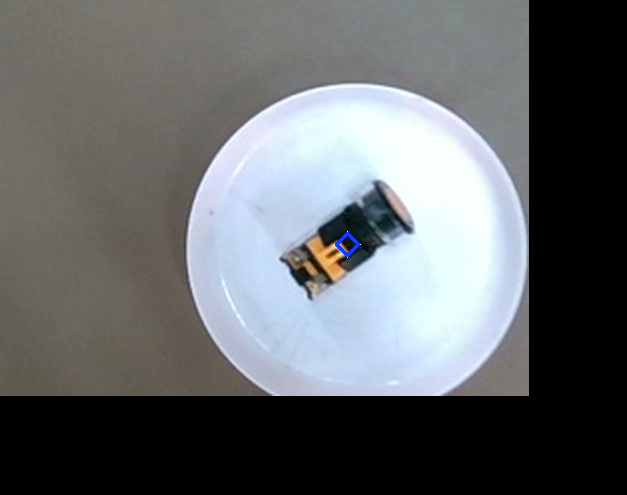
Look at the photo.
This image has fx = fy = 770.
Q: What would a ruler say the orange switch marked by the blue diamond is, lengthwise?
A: It's 6.8 cm long.
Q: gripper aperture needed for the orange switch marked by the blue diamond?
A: Best guess: 2.8 cm.
